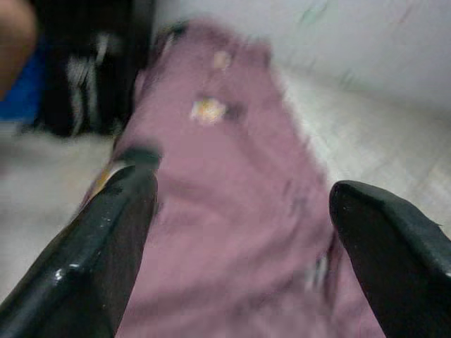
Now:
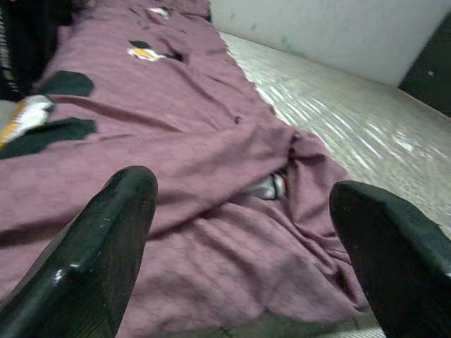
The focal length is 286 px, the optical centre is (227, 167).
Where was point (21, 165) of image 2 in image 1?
hidden
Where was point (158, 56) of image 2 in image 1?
[218, 114]
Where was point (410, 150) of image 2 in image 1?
out of view
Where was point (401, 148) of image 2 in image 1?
out of view
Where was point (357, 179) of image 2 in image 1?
hidden
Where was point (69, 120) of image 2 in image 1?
hidden
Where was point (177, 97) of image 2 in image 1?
[233, 164]
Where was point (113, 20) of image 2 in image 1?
[180, 77]
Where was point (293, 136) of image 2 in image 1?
hidden
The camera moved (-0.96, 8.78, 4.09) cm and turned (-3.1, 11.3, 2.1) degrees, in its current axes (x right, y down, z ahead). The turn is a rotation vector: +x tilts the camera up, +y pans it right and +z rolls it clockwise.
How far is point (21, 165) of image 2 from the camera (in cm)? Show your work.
Same point in image 1: hidden, so can't triangulate
Depth by eye: about 24.2 cm
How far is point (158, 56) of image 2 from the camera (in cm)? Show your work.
Same point in image 1: (218, 114)
Lens distortion: small
Corrected for the turn = (218, 114) rotated by (3.1, -11.3, -2.1) degrees = (158, 98)
Shift in y = 98 - 56 = 42 px
Pixels from centre = 98 - 167 = -69 px
Depth = (focal length * move down - pixels from centre * move ahead) / shift = (286 * 8.78 - (-69) * 4.09) / 42 = (2511.08 - (-282.21)) / 42 = 2793.29 / 42 = 66.5 cm
